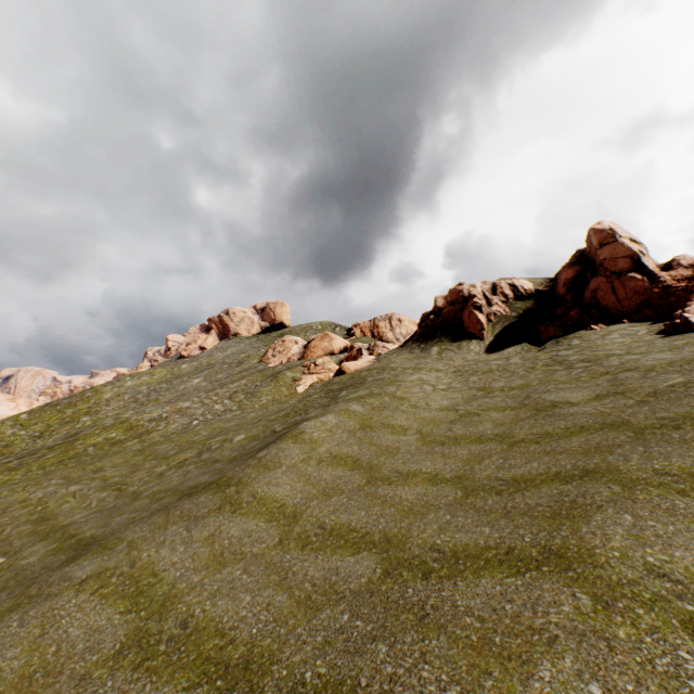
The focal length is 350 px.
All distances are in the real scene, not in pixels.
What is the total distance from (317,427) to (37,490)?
19588 millimetres

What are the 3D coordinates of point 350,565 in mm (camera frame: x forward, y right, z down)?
(6297, 69, 3965)

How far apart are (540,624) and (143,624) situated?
6.33m

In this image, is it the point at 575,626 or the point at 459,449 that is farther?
the point at 459,449

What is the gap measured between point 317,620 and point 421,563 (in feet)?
6.05

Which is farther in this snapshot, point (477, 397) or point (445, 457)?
point (477, 397)

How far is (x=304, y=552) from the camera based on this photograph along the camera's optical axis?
23.5 feet

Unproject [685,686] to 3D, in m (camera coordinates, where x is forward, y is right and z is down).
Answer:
(2.90, 2.83, 2.84)

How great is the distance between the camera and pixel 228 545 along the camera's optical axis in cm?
796

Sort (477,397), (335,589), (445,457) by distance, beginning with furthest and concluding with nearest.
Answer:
(477,397), (445,457), (335,589)

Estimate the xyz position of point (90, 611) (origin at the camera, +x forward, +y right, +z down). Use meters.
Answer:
(6.58, -4.86, 5.01)

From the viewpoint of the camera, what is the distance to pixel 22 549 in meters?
12.9

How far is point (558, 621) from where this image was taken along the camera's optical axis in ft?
12.0

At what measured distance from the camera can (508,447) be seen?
33.6 ft

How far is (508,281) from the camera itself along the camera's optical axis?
31.4 meters

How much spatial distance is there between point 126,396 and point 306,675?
7613cm

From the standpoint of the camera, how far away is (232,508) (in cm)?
965

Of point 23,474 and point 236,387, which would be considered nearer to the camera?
point 23,474

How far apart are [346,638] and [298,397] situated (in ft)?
127

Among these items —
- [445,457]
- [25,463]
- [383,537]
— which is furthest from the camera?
[25,463]

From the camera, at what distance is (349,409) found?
54.5ft

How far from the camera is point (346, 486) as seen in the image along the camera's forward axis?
10.1m

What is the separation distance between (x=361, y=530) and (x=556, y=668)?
15.6 ft
